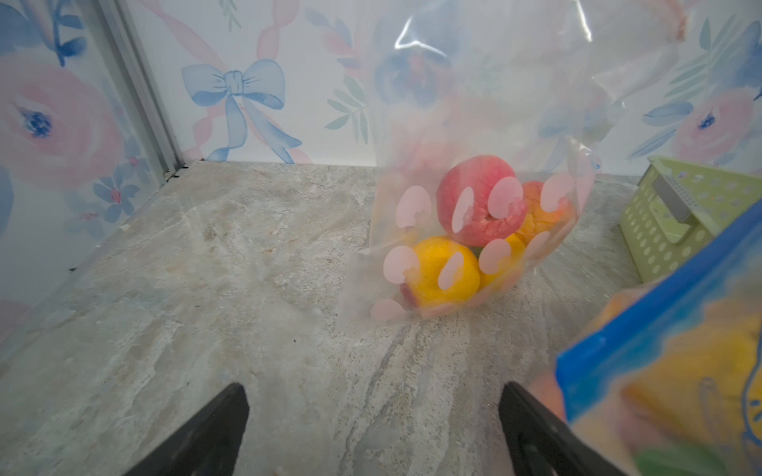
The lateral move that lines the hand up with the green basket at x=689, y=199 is 28 centimeters to the right.
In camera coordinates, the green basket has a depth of 24 centimeters.
